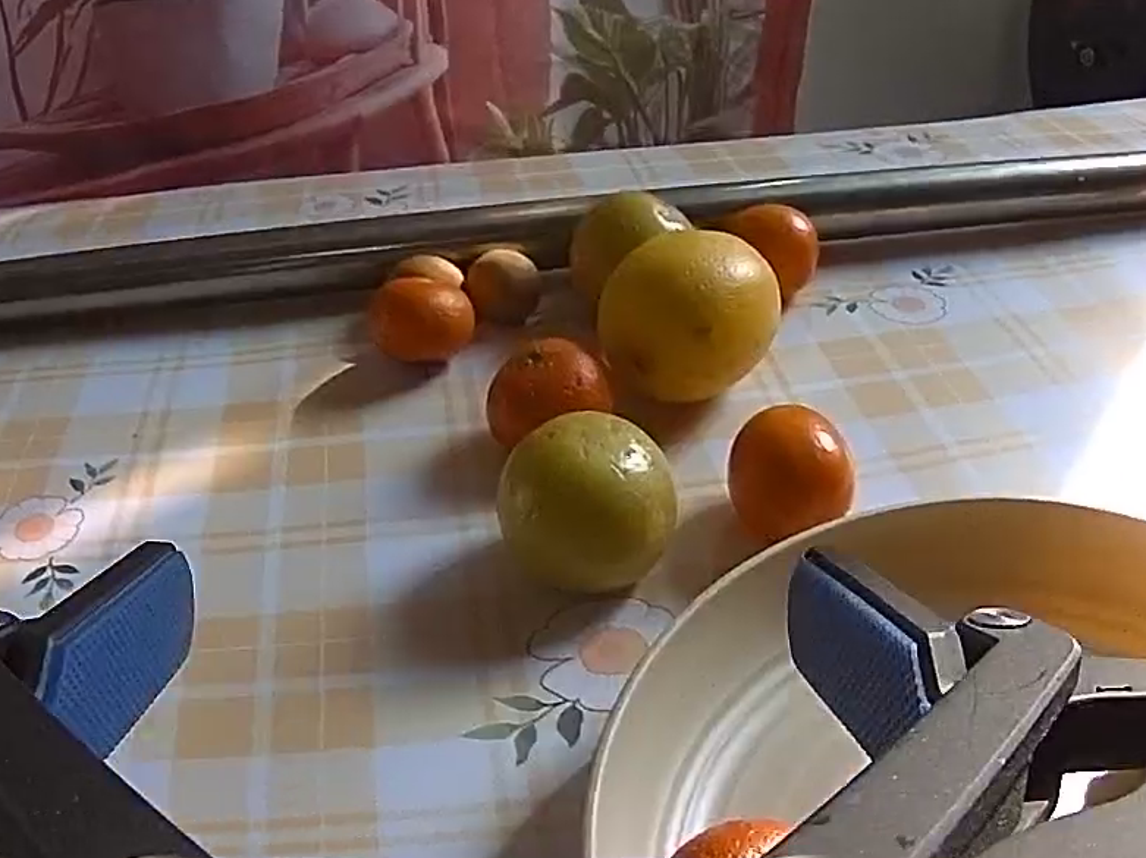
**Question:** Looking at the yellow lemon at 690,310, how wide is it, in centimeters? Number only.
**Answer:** 5.8

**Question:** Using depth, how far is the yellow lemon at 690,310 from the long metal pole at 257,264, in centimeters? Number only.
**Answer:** 17.6

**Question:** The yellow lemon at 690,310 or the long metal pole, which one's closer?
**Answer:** yellow lemon

